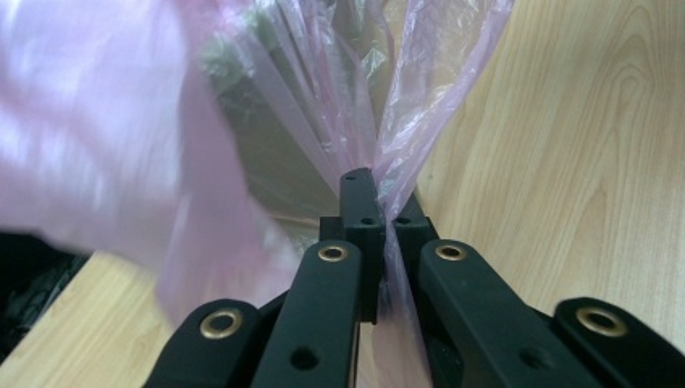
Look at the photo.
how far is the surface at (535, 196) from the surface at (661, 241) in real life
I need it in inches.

2.7

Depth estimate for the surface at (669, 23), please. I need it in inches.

10.9

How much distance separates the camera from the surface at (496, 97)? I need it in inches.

12.0

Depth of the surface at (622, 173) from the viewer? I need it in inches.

8.8

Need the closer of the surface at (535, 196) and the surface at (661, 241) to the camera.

surface at (661, 241)

